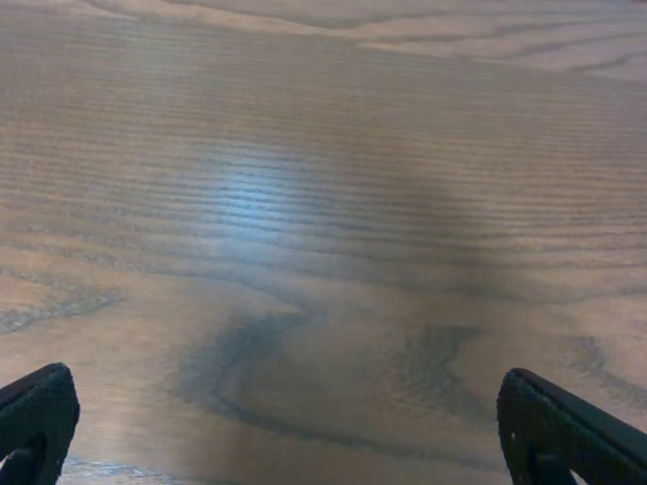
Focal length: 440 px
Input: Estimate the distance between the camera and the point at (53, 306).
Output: 170 millimeters
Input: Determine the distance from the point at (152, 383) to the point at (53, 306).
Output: 54 millimeters
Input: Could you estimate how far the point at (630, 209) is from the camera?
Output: 251 millimeters
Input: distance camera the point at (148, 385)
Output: 164 millimeters
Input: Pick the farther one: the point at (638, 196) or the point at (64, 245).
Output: The point at (638, 196)
